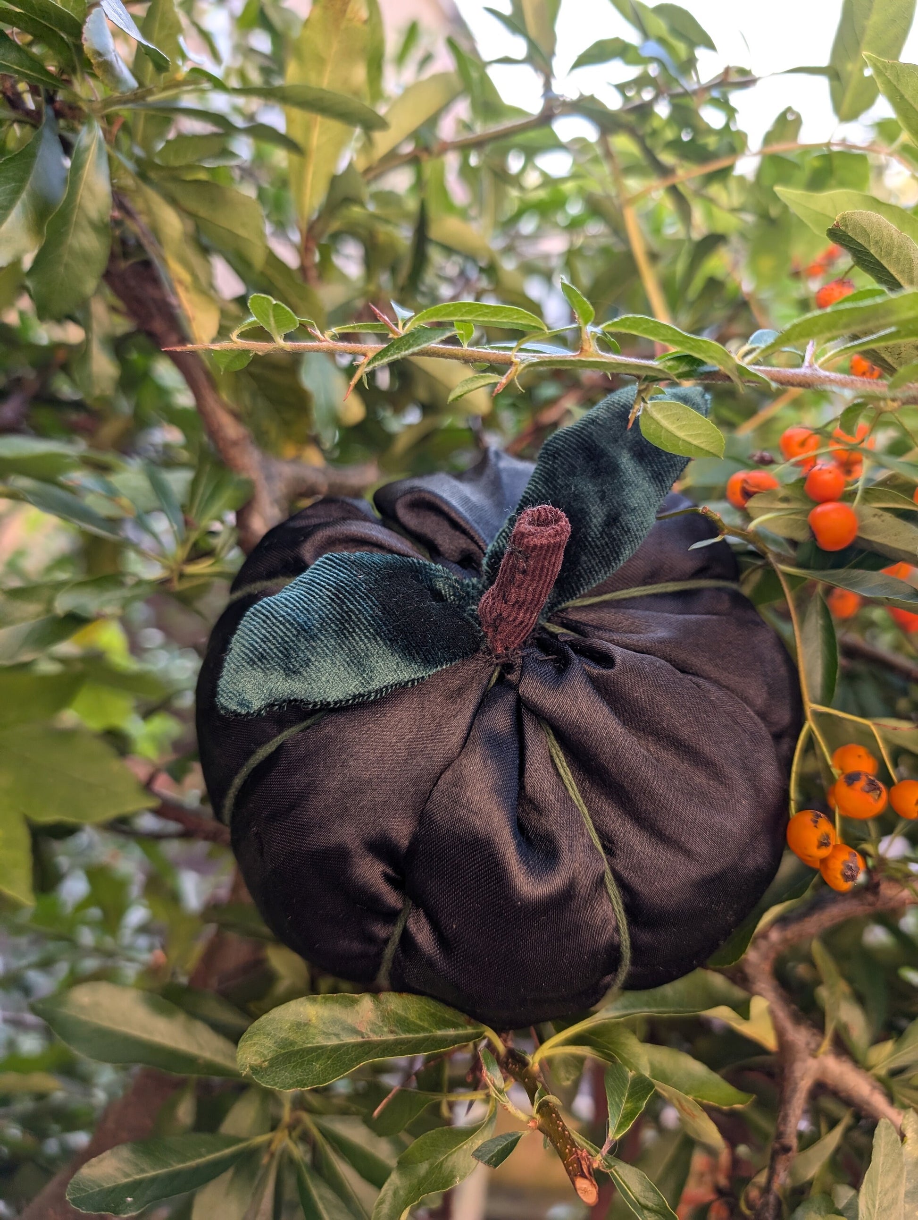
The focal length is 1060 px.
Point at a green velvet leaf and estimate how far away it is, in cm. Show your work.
Pixel: (349, 633)
Edge pixels: (222, 673), (478, 592)
Apparent size = sqrt((478 - 222)**2 + (673 - 592)**2) = 269 px
True size ~ 4.3 cm
Depth = focal length * true size / apparent size = 1060 * 4.3 / 269 = 16.9 cm
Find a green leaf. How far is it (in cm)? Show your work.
Pixel: (346, 1037)
Edge pixels: (239, 1052), (476, 1022)
Apparent size = sqrt((476 - 239)**2 + (1052 - 1022)**2) = 239 px
True size ~ 3.9 cm
Depth = focal length * true size / apparent size = 1060 * 3.9 / 239 = 17.3 cm
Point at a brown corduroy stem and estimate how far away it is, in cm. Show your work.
Pixel: (524, 577)
Edge pixels: (494, 654), (552, 508)
Apparent size = sqrt((552 - 494)**2 + (654 - 508)**2) = 157 px
True size ~ 2.4 cm
Depth = focal length * true size / apparent size = 1060 * 2.4 / 157 = 16.2 cm
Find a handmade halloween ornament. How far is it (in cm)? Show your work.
Pixel: (505, 731)
Edge pixels: (217, 809), (783, 653)
Apparent size = sqrt((783 - 217)**2 + (809 - 653)**2) = 587 px
True size ~ 9.7 cm
Depth = focal length * true size / apparent size = 1060 * 9.7 / 587 = 17.5 cm
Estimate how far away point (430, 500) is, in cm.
20.2
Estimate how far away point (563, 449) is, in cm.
18.4
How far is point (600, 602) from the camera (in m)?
0.197
